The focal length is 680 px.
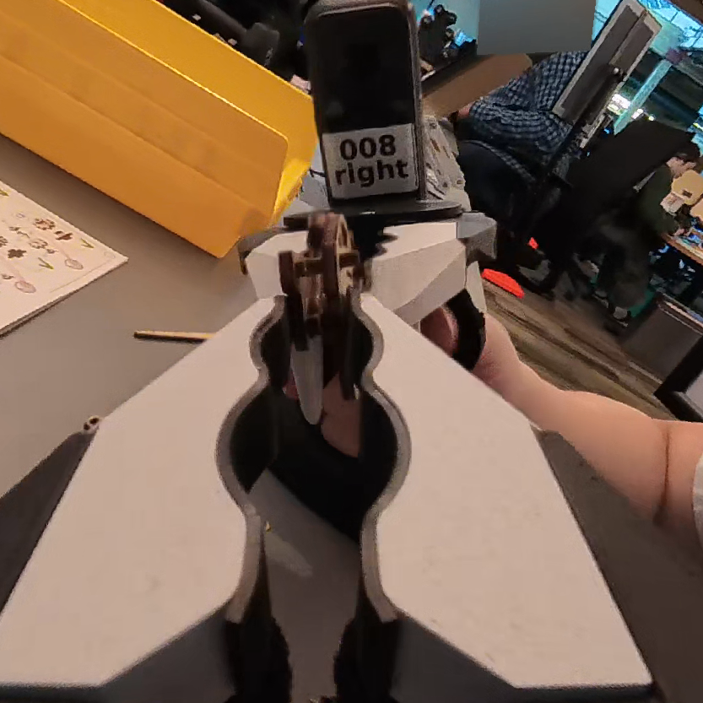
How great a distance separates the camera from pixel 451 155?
1.46 m

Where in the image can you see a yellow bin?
(76,70)

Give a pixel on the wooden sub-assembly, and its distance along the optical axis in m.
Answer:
(317, 280), 0.143 m

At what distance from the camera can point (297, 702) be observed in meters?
0.23

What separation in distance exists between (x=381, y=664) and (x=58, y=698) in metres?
0.03

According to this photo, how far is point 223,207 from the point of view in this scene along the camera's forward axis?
0.47 meters

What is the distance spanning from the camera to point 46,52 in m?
0.43

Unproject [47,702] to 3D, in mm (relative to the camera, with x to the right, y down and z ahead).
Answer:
(-29, 33, 62)

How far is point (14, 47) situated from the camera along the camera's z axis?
432 millimetres

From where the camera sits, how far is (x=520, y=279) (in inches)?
94.52

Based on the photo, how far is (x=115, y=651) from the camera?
0.07 metres

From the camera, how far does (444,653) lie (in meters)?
0.07

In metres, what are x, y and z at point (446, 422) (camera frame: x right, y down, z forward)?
(0.013, 0.010, 0.097)
